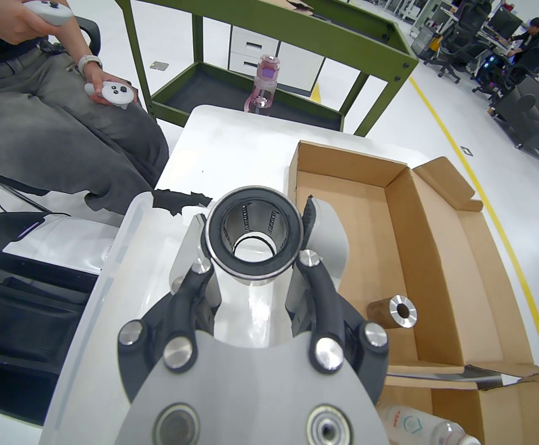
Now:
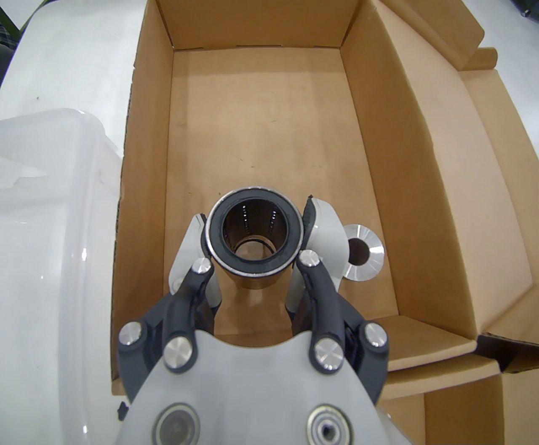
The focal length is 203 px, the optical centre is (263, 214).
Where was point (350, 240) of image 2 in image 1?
[398, 305]
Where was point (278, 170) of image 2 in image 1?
[349, 255]
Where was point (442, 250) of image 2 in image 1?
[444, 318]
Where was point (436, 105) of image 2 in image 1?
[441, 238]
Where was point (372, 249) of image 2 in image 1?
[410, 310]
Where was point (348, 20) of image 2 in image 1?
[394, 177]
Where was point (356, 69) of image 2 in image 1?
[395, 205]
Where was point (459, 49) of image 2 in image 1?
[456, 199]
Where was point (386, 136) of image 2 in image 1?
[413, 249]
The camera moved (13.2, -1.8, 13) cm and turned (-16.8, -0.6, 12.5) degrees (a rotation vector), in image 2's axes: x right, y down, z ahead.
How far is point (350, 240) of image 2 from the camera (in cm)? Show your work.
Same point in image 1: (398, 305)
Lens distortion: too large to triangulate
Depth by eye ≈ 13.7 cm
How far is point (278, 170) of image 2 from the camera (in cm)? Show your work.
Same point in image 1: (349, 255)
Lens distortion: small
With the camera's turn undone = (349, 255) rotated by (16.8, 0.6, -12.5) degrees = (352, 176)
Parallax in x = 352 - 278 = 74 px
Pixels from centre = 352 - 263 = 89 px
Depth = (focal length · move right - pixels from centre · move ahead) / parallax = (203 · 13.2 - 89 · 13) / 74 = (2679.6 - 1157) / 74 = 1522.6 / 74 = 20.6 cm
